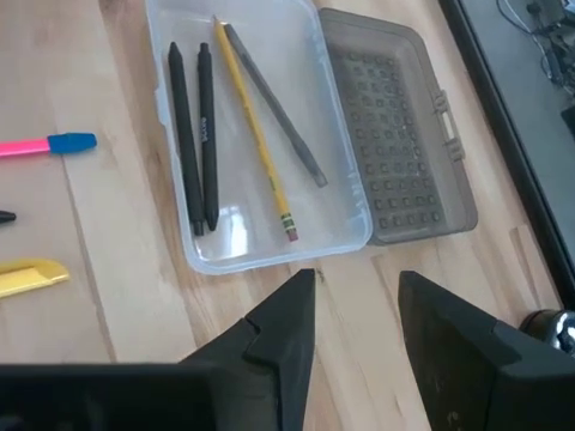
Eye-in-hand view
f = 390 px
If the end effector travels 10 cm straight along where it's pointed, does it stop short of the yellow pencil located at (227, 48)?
Yes
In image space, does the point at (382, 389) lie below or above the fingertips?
Below
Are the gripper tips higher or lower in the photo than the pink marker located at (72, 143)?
Lower
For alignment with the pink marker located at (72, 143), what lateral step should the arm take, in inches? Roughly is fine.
6 in left
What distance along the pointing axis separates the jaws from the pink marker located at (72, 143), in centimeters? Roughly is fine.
14 cm
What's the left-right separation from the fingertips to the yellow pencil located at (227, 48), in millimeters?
85 mm left
